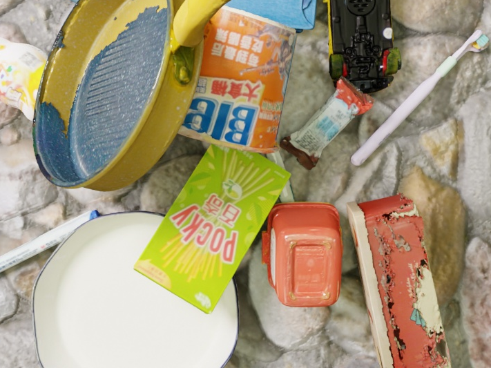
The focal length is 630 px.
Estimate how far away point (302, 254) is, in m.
0.579
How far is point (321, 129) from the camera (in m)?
0.625
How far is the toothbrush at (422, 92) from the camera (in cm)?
65.7
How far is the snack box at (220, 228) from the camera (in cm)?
61.1
